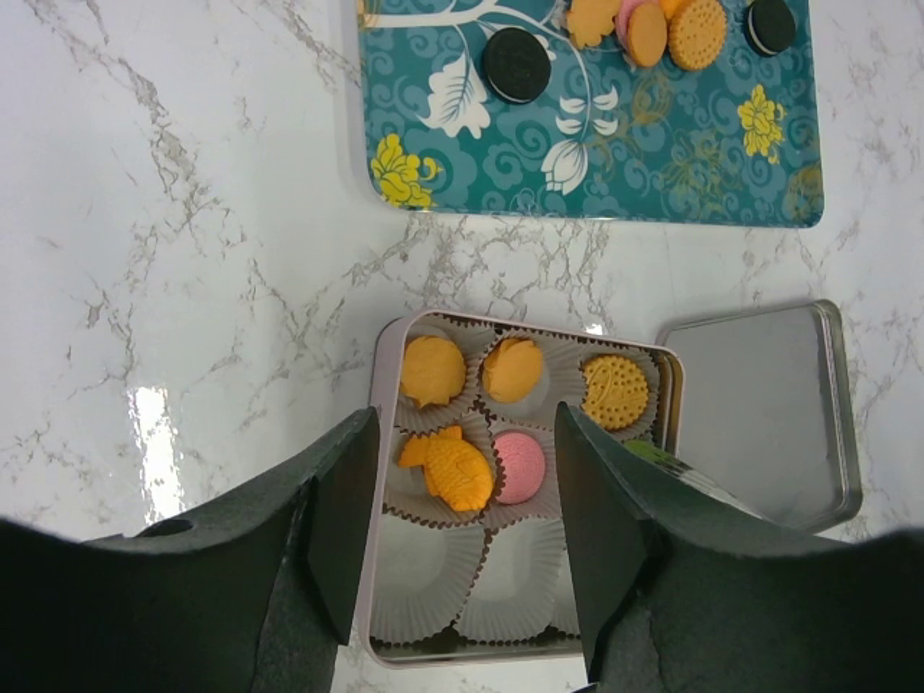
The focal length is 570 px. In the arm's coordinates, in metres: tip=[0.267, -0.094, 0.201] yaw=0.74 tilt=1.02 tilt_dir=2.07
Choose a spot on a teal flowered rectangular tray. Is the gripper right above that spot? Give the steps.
Teal flowered rectangular tray: at (661, 143)
Going straight down, the gripper lands at: (351, 410)
Error right in the picture ≈ 0.223 m
Error up in the picture ≈ 0.193 m
Picture right, in the arm's axes = (cos(yaw), sin(yaw)) = (cos(0.74), sin(0.74)) = (0.738, 0.674)
Picture up, in the arm's axes = (-sin(yaw), cos(yaw)) = (-0.674, 0.738)
Move = error right × picture right + error up × picture up = 0.223 × (0.738, 0.674) + 0.193 × (-0.674, 0.738) = (0.034, 0.293) m
Goal = tip + move = (0.267, -0.094) + (0.034, 0.293) = (0.301, 0.199) m
Length of the move = √(0.034² + 0.293²) = 0.295 m
Lined up (within 0.02 m)? 0.295 ≥ 0.02, so no
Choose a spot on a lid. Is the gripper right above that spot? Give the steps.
Lid: at (768, 415)
Going straight down, the gripper lands at: (351, 410)
Error right in the picture ≈ 0.332 m
Error up in the picture ≈ -0.008 m
Picture right, in the arm's axes = (cos(yaw), sin(yaw)) = (cos(0.74), sin(0.74)) = (0.738, 0.674)
Picture up, in the arm's axes = (-sin(yaw), cos(yaw)) = (-0.674, 0.738)
Move = error right × picture right + error up × picture up = 0.332 × (0.738, 0.674) + (-0.008) × (-0.674, 0.738) = (0.250, 0.218) m
Goal = tip + move = (0.267, -0.094) + (0.250, 0.218) = (0.517, 0.124) m
Length of the move = √(0.250² + 0.218²) = 0.332 m
Lined up (within 0.02 m)? 0.332 ≥ 0.02, so no
